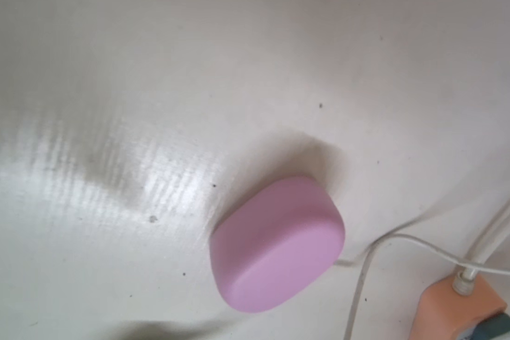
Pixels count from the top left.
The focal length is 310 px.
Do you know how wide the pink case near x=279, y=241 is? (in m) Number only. 0.055
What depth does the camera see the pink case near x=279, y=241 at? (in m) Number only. 0.116
